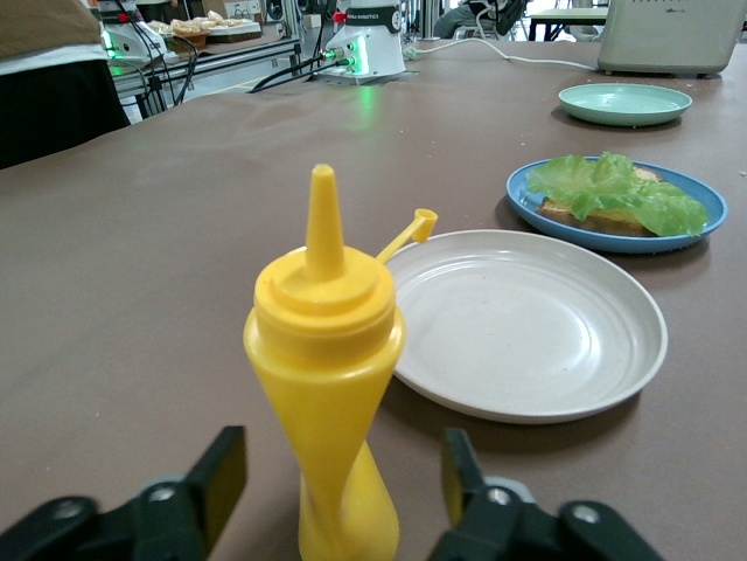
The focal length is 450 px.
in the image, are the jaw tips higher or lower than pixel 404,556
higher
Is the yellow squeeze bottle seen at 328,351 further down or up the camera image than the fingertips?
up
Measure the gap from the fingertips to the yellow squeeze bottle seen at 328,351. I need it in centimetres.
6.7 centimetres
